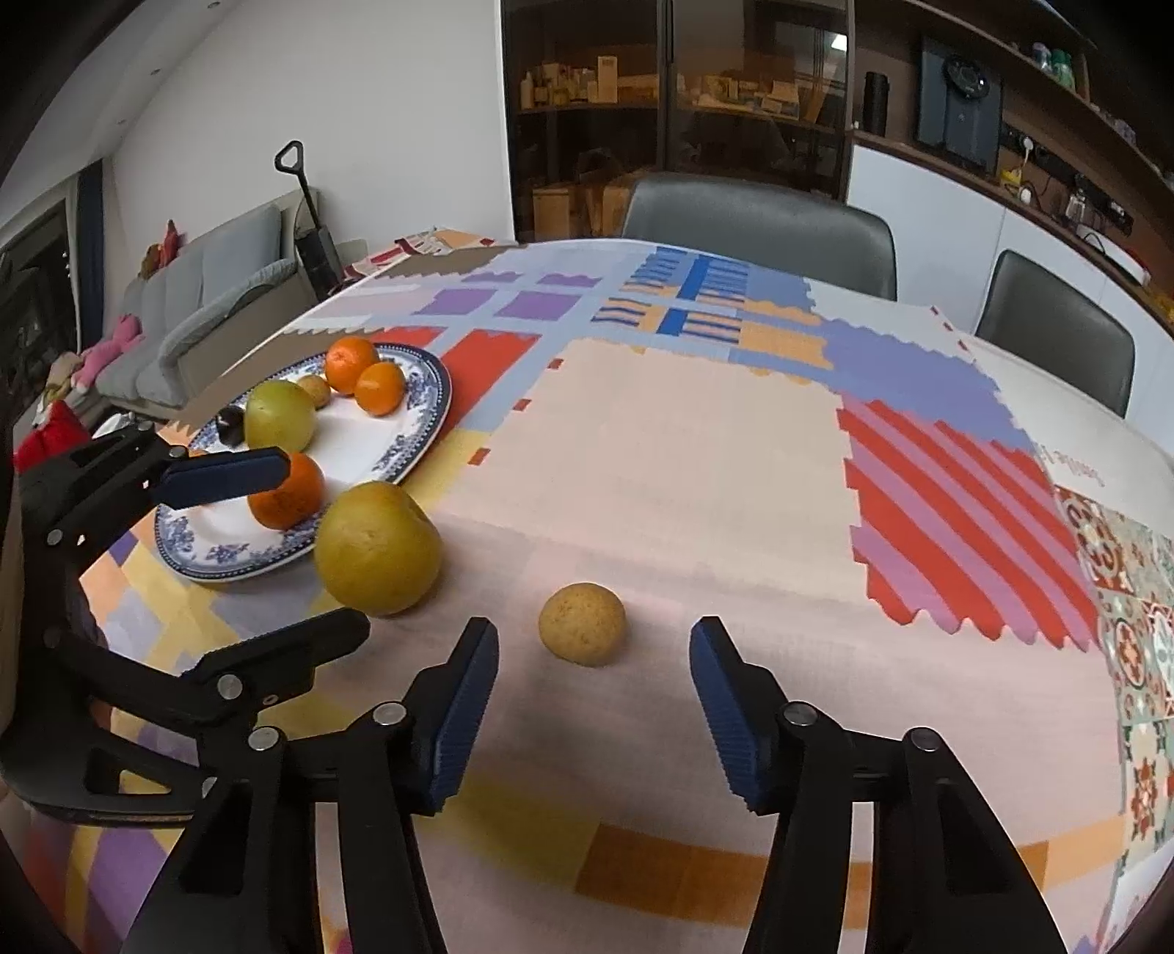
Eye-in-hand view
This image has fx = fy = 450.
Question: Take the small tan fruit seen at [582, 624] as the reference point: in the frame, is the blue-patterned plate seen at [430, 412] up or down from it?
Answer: up

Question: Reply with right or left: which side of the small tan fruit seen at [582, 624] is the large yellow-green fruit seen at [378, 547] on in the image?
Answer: left

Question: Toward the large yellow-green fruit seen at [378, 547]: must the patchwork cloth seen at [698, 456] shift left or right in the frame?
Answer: left

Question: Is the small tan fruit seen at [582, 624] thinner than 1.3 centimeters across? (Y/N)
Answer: N

